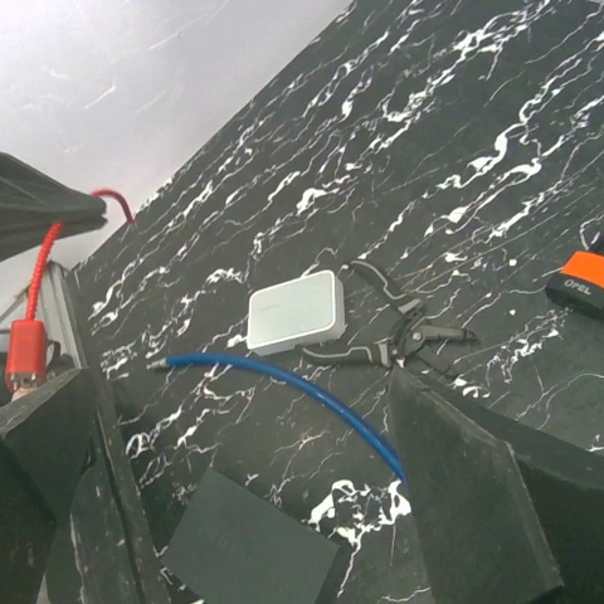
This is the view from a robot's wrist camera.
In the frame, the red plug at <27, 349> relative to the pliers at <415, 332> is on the left.
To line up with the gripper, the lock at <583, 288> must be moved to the left in this image.
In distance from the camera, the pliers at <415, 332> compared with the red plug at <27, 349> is farther.
